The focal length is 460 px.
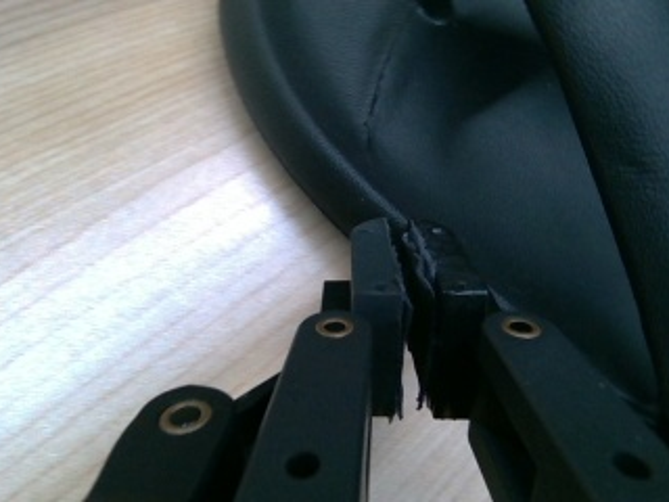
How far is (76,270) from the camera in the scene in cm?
11.1

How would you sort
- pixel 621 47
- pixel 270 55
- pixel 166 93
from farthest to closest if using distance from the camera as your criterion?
pixel 166 93
pixel 270 55
pixel 621 47

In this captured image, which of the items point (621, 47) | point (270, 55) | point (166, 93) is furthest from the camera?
point (166, 93)

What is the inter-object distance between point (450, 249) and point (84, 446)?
0.090 m

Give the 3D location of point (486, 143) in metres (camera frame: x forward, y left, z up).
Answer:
(0.109, -0.037, 0.026)

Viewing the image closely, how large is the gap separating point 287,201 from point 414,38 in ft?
0.175

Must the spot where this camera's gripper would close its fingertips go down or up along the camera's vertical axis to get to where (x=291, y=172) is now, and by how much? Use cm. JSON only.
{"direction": "up", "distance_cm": 1.9}

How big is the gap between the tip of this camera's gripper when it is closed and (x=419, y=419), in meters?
0.044

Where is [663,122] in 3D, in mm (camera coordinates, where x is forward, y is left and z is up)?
(71, -54, 21)

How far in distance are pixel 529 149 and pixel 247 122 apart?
0.252 feet

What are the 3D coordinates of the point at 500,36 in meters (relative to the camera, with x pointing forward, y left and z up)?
(0.120, -0.045, 0.058)

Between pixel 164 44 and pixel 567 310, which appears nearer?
pixel 567 310

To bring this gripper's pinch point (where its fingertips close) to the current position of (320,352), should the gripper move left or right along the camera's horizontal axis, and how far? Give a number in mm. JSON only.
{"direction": "left", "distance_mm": 17}

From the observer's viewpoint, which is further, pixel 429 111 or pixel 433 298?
pixel 429 111

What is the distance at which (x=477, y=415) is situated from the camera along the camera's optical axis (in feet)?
0.251

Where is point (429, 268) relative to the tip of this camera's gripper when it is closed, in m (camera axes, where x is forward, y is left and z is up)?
(-0.030, -0.003, -0.001)

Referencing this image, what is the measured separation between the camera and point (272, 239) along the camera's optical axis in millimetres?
123

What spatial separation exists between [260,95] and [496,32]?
0.068m

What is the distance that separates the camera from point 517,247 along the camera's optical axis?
100 millimetres

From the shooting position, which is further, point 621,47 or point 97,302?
point 97,302

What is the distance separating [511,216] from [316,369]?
2.48 inches

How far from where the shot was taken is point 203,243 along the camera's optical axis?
11.9 cm

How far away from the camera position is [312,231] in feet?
0.412

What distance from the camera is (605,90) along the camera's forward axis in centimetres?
7.2

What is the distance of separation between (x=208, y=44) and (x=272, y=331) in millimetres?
85

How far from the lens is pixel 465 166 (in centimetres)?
10.5

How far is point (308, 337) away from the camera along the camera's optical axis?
70 millimetres
